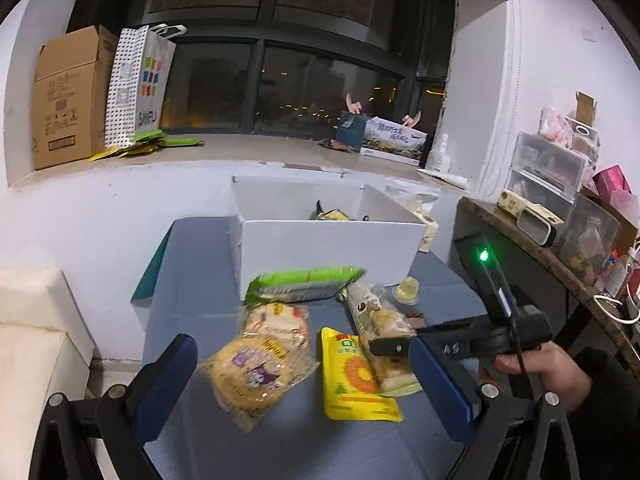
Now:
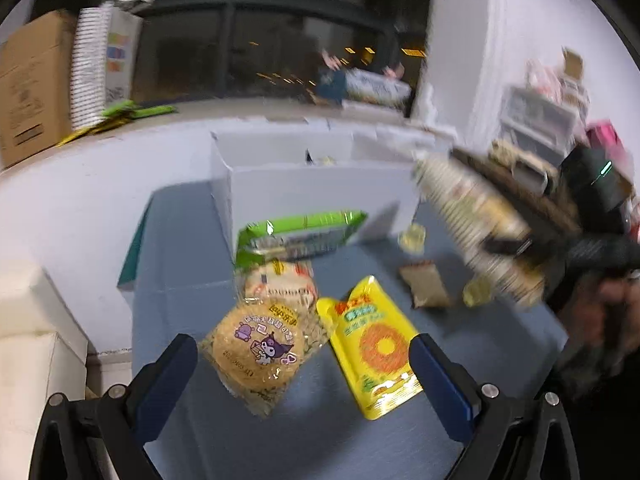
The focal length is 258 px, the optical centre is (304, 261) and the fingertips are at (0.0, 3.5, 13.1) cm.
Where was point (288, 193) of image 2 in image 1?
[293, 246]
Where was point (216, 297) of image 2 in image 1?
[220, 327]
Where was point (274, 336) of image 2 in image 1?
[265, 366]
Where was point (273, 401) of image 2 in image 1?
[257, 419]
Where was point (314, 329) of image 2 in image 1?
[299, 364]
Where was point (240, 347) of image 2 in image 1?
[235, 371]
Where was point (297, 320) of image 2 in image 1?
[286, 355]
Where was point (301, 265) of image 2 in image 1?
[298, 309]
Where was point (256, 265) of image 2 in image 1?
[259, 304]
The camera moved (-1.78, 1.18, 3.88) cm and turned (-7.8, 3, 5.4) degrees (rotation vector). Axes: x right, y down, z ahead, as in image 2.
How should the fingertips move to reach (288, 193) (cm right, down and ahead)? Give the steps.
Match in image 1: (293, 246)
Lens distortion: too large to triangulate
Depth by eye: about 26.2 cm
Right of the camera: about -1.8 cm
Down from the camera: about -7.1 cm
Offset = (right, down, depth) - fingertips = (-1.8, -7.1, 26.2) - (0.0, 3.5, 13.1) = (-1.8, -10.6, 13.1) cm
Between the fingers? no
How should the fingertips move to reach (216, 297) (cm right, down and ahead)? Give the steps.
Match in image 1: (220, 327)
Lens distortion: small
Corrected for the turn = (220, 327) rotated by (7.8, -3, -5.4) degrees = (212, 300)
Shift in x = 212 - 216 = -4 px, too small to triangulate
Depth by eye: about 25.6 cm
Right of the camera: about -9.2 cm
Down from the camera: about 3.8 cm
Offset = (right, down, depth) - fingertips = (-9.2, 3.8, 25.6) - (0.0, 3.5, 13.1) = (-9.2, 0.3, 12.5) cm
Between the fingers? no
